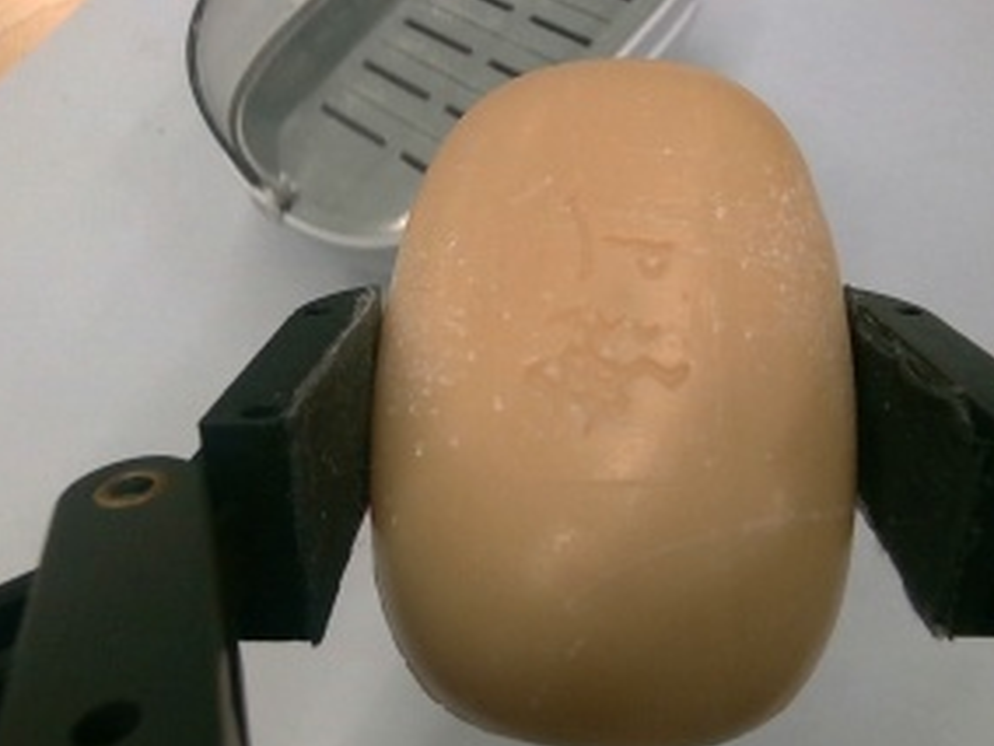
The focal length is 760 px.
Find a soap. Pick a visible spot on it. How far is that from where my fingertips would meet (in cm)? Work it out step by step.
Where the fingertips would meet: pixel (590, 328), depth ≈ 10.8 cm
Soap: pixel (614, 415), depth ≈ 7.9 cm
Ahead = object depth − fingertip depth = 7.9 − 10.8 = -2.9 cm
Right of the fingertips ≈ 0.1 cm
Down from the fingertips ≈ 1.0 cm
Total distance = √(ahead² + right² + down²) = √((-2.9)² + 0.1² + 1.0²) = 3.1 cm
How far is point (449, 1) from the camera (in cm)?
21.1
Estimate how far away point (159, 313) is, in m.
0.214
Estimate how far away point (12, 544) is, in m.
0.197
